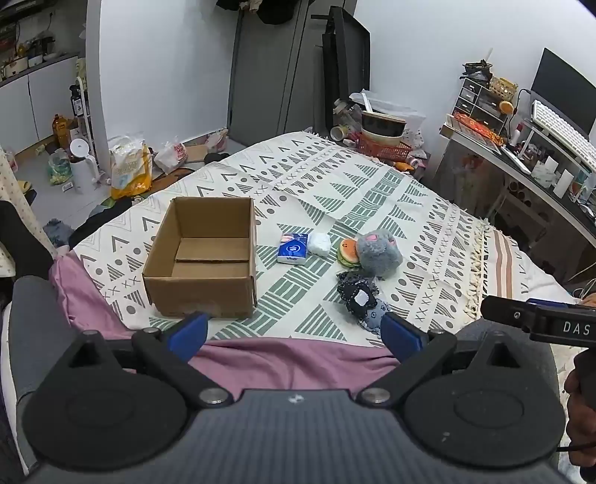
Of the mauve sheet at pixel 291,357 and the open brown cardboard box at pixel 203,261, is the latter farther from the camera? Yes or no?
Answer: yes
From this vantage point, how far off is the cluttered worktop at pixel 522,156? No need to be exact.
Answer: I'd estimate 28 inches.
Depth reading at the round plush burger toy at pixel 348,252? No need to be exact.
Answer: I'd estimate 20 inches.
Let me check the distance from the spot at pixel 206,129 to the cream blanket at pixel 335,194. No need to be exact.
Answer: 54 inches or so.
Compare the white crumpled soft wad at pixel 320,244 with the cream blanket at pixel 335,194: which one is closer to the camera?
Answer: The white crumpled soft wad is closest.
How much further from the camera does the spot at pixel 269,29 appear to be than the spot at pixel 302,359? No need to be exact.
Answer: 35 inches behind.
